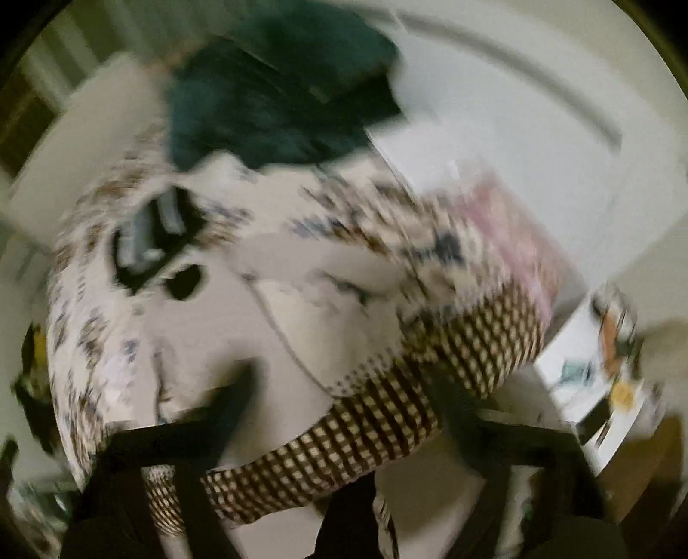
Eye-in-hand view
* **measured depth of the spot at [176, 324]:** 0.296m.
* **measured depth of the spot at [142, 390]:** 0.273m.
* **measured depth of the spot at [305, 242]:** 0.313m.
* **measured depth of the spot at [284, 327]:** 0.281m.
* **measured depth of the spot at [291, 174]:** 0.355m.
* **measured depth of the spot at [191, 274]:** 0.317m.
